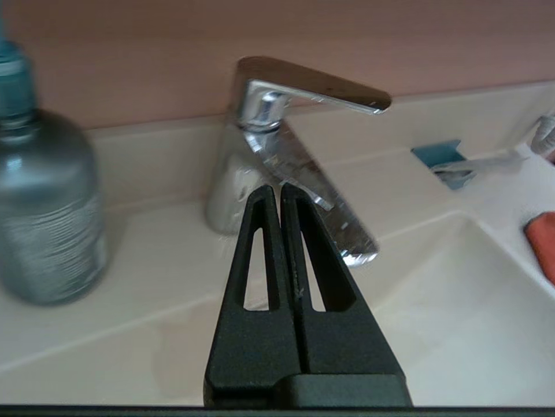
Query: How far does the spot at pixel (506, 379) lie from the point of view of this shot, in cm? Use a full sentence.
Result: Measured from the camera, the spot at pixel (506, 379) is 42.6 cm away.
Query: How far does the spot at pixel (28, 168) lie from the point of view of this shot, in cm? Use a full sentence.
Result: Measured from the camera, the spot at pixel (28, 168) is 22.3 cm away.
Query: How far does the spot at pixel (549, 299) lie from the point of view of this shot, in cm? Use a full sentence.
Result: Measured from the camera, the spot at pixel (549, 299) is 42.9 cm away.
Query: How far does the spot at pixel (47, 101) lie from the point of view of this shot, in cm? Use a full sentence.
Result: Measured from the camera, the spot at pixel (47, 101) is 30.6 cm away.
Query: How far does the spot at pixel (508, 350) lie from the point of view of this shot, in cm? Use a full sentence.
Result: Measured from the camera, the spot at pixel (508, 350) is 44.0 cm away.
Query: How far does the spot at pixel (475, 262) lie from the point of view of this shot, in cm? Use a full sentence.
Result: Measured from the camera, the spot at pixel (475, 262) is 48.4 cm away.
